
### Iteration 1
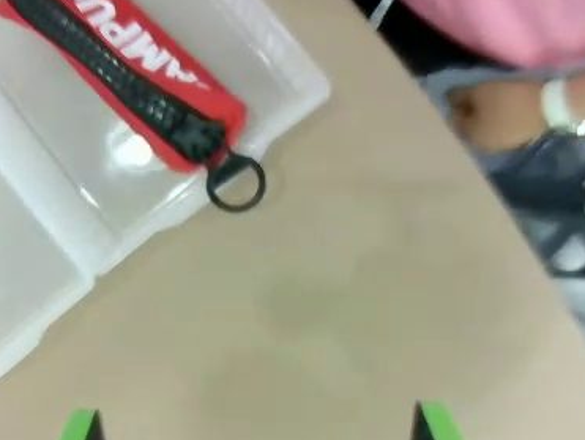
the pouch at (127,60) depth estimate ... 13.8 in
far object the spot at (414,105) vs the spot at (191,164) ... The spot at (414,105)

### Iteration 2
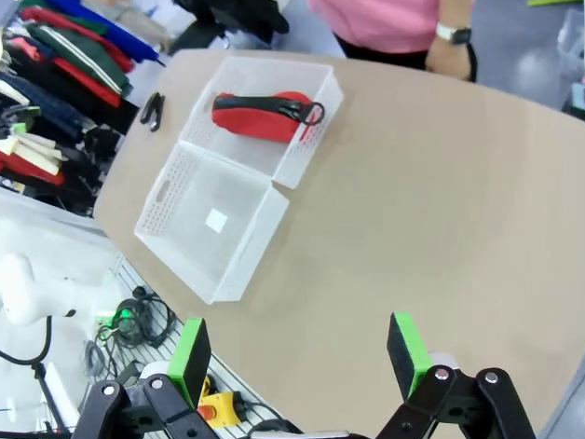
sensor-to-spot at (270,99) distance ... 20.5 in
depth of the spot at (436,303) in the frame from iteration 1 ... 18.9 in

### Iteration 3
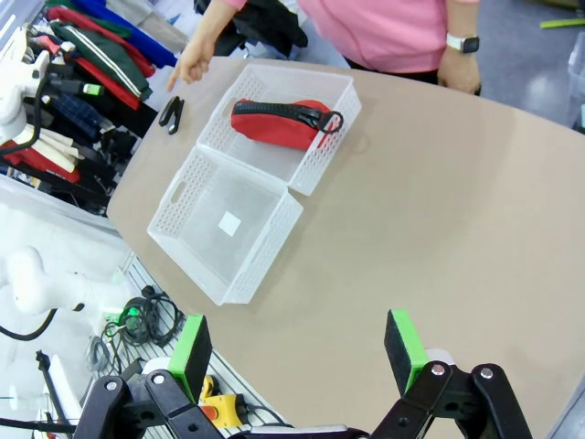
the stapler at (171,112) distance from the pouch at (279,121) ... 19.2 in
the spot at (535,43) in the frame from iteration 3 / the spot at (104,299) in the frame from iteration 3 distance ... 89.1 in

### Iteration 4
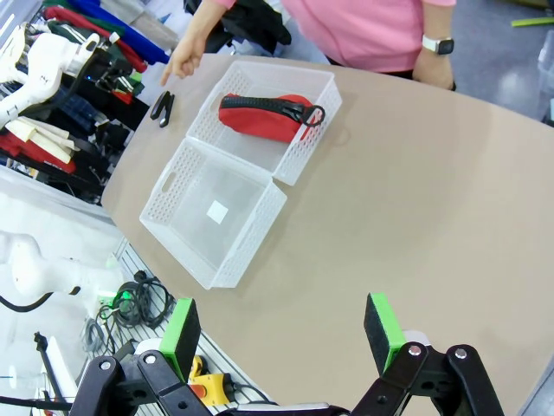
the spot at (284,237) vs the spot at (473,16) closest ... The spot at (284,237)
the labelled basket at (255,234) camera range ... 21.0 in
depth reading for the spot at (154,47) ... 67.9 in
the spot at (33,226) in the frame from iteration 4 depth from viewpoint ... 61.1 in
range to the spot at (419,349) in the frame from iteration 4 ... 3.7 in
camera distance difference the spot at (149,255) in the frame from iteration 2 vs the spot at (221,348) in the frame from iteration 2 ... 6.8 in
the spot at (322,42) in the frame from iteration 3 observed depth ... 81.2 in
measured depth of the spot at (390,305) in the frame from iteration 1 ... 18.8 in
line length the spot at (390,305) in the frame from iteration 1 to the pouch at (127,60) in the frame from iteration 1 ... 11.3 in
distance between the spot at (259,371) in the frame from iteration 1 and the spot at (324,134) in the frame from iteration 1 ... 8.1 in
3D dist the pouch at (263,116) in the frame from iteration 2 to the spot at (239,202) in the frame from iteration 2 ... 6.5 in
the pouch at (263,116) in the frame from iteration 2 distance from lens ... 22.1 in
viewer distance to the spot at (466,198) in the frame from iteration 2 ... 16.5 in
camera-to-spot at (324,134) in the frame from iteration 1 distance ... 18.1 in
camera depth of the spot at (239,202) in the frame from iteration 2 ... 24.5 in
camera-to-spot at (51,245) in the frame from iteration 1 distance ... 17.8 in
